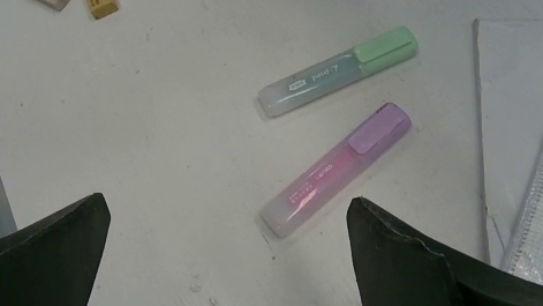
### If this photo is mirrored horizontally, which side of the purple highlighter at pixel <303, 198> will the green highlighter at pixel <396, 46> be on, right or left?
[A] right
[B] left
B

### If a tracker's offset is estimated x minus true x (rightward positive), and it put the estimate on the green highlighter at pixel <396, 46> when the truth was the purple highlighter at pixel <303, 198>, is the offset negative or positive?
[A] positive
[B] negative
A

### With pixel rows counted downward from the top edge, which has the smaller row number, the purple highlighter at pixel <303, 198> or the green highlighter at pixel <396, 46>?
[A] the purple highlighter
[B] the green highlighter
B

